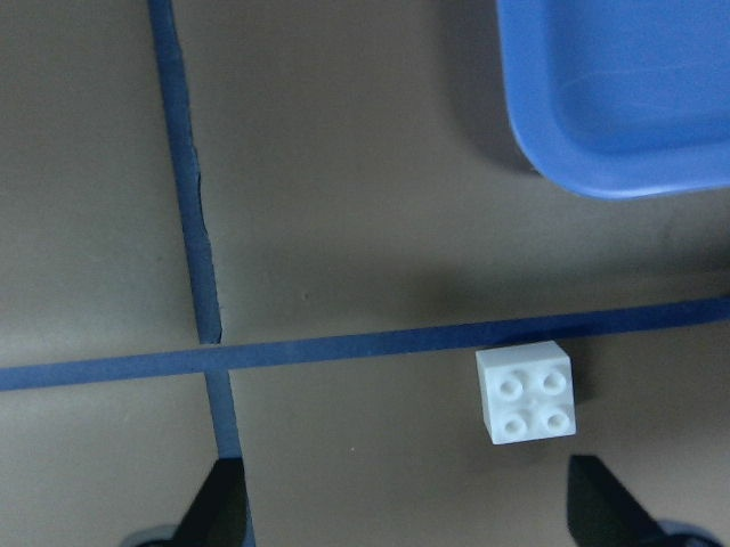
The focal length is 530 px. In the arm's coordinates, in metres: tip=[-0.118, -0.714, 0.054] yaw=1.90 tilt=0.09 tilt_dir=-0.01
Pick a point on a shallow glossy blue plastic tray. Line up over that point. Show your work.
Shallow glossy blue plastic tray: at (617, 84)
Going straight down, the gripper lands at: (402, 391)
Offset right in the picture: about 0.077 m
Offset up in the picture: about 0.117 m
Picture right, in the arm's axes = (cos(yaw), sin(yaw)) = (cos(1.90), sin(1.90)) = (-0.323, 0.946)
Picture up, in the arm's axes = (-sin(yaw), cos(yaw)) = (-0.946, -0.323)
Move = offset right * picture right + offset up * picture up = 0.077 * (-0.323, 0.946) + 0.117 * (-0.946, -0.323) = (-0.136, 0.035) m
Target = tip + move = (-0.118, -0.714) + (-0.136, 0.035) = (-0.254, -0.679) m
Length of the move = sqrt((-0.136)^2 + 0.035^2) = 0.140 m
Already lined up (within 0.02 m)? 0.140 >= 0.02, so no
